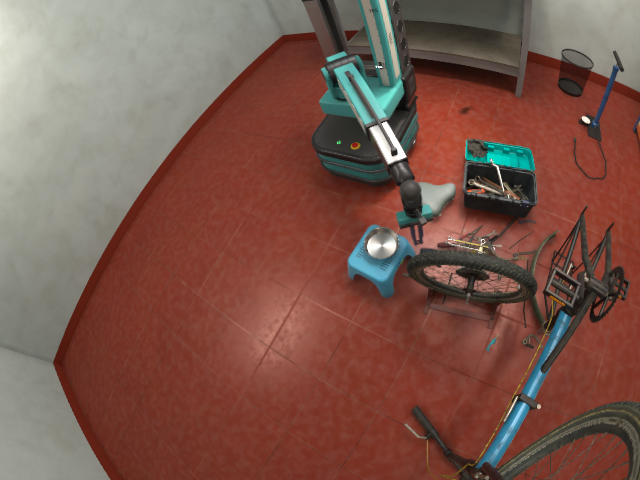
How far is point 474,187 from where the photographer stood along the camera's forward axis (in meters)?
1.36

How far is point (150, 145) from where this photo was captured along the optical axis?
215.6 cm

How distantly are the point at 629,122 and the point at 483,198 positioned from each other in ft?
5.38

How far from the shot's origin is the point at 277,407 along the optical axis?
121.9 cm

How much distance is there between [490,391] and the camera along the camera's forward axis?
0.96 meters

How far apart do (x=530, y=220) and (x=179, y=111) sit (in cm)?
274.4

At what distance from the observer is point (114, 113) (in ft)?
5.80

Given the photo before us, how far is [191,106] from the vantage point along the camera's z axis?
7.679 ft

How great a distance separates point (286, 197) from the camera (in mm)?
1761

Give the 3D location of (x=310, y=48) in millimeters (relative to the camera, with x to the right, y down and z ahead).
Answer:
(-99, -1993, 2625)

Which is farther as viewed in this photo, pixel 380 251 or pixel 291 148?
pixel 291 148

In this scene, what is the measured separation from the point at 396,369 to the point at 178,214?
1822 millimetres

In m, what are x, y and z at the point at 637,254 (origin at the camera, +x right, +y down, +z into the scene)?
(1.662, 0.076, 0.895)

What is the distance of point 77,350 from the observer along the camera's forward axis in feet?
6.04

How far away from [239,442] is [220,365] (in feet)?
1.39

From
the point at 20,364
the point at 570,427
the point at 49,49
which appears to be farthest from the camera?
the point at 20,364

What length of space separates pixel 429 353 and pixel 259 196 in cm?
134.3

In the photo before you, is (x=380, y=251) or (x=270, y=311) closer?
(x=380, y=251)

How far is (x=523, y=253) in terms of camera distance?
1.16 meters

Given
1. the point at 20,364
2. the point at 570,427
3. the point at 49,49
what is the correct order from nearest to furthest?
the point at 570,427 < the point at 49,49 < the point at 20,364

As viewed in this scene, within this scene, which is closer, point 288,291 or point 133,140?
point 288,291

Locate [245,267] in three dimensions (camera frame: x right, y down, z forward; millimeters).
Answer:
(-421, 156, 1628)

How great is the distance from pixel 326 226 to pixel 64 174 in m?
2.00
